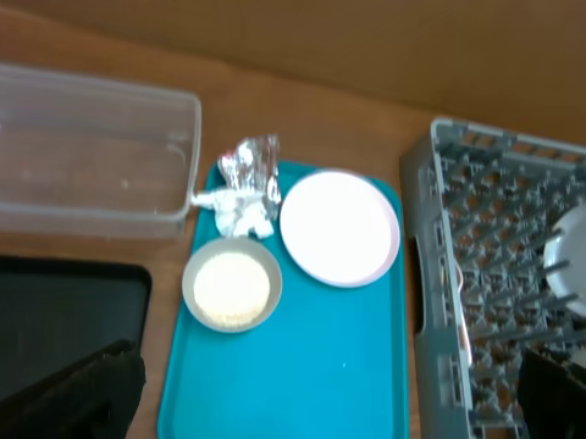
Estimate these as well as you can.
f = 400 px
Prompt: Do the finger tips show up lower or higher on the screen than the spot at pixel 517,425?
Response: The finger tips are higher in the image.

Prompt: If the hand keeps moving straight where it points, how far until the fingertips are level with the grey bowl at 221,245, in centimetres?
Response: About 37.6cm along the axis.

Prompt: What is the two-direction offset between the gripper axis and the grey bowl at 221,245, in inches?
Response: Shift 5.6in to the left and 7.2in down.

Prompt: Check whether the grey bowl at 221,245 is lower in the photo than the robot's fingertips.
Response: No.

